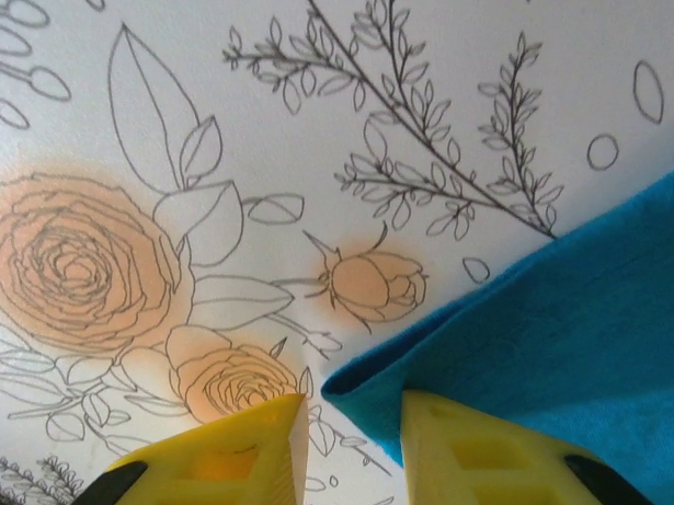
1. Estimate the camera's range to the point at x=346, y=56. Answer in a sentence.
It's 6.6 cm away.
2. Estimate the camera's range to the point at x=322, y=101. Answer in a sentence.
It's 6.9 cm away.
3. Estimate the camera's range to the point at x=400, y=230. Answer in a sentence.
It's 7.9 cm away.
